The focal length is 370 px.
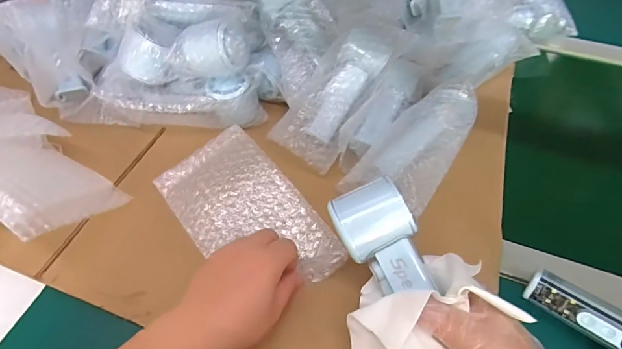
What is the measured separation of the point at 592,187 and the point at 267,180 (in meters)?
1.115

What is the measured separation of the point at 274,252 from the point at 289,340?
8.5 centimetres

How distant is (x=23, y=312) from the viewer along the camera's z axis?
0.372m

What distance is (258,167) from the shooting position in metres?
0.423

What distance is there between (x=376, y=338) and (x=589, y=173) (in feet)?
3.798

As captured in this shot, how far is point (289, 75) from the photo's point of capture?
47.8 cm

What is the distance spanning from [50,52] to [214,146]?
24.7 cm

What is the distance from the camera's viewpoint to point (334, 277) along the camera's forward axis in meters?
0.392

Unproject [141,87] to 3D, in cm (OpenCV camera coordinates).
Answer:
(-21.4, -11.0, 47.1)

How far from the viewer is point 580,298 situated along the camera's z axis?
33.2 centimetres

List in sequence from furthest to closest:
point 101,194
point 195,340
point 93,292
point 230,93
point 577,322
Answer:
point 230,93 > point 101,194 > point 93,292 > point 577,322 > point 195,340

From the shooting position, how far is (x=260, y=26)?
0.502m

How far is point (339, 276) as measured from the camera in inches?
15.49

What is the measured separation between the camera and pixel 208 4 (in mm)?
444

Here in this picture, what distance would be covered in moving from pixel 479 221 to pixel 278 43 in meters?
0.331

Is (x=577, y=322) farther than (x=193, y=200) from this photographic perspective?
No

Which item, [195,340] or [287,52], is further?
[287,52]

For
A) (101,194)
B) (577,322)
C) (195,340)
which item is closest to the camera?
(195,340)

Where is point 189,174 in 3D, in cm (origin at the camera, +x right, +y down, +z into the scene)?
(-14.2, 0.0, 43.3)

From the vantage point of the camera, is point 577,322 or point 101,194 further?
point 101,194

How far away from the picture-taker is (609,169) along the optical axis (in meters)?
1.051

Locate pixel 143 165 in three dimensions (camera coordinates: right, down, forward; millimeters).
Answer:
(-212, -11, 470)

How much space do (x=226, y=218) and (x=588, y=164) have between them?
1.179 meters
